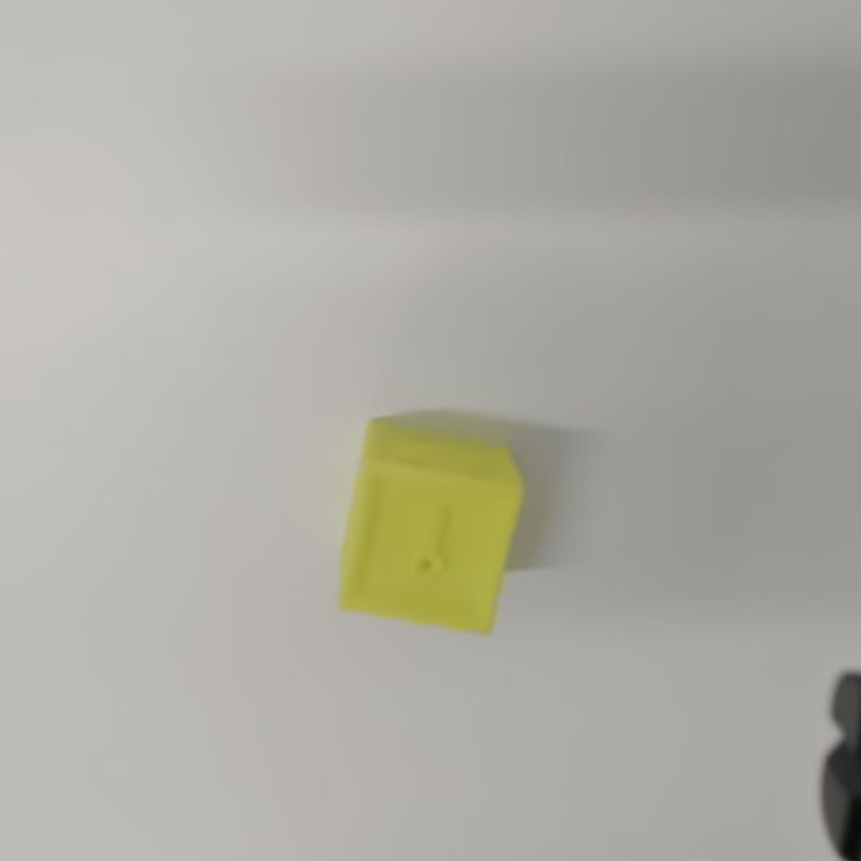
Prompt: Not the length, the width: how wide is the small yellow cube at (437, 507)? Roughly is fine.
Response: 5 cm

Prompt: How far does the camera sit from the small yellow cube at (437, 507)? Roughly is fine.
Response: 37 cm

